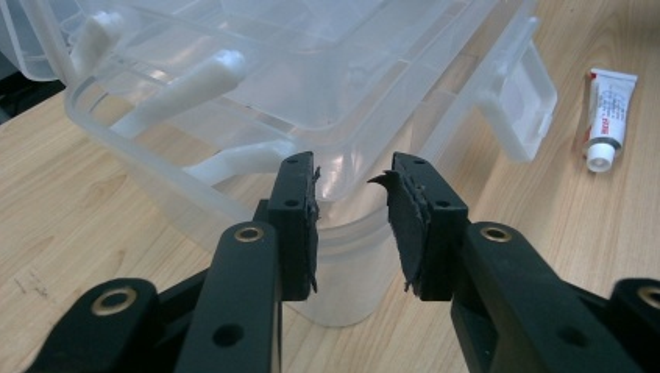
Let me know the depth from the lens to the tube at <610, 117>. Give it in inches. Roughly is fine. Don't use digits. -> ten inches
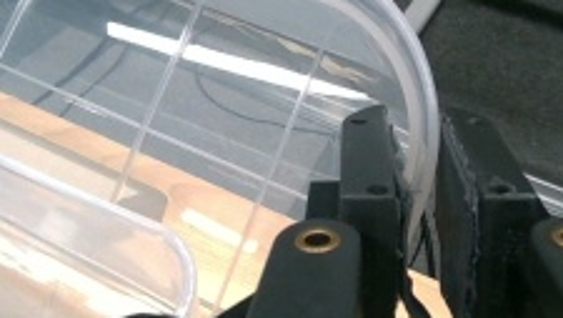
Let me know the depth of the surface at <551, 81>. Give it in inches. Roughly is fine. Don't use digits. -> fifty-two inches
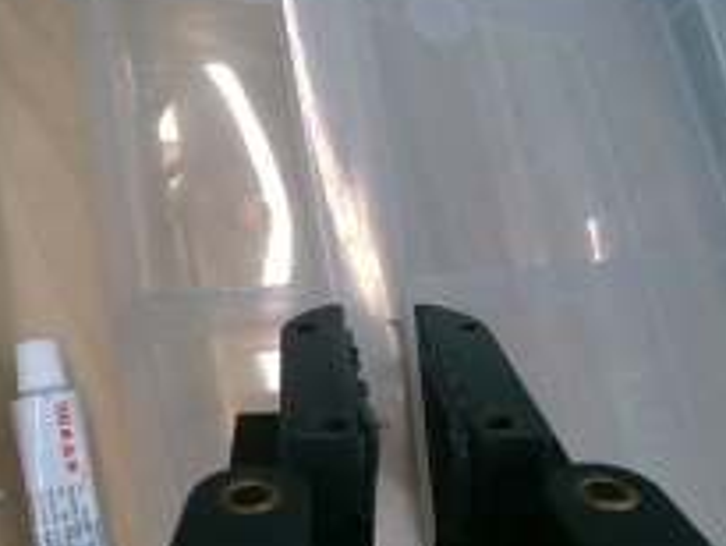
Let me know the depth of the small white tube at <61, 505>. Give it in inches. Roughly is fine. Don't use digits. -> nine inches
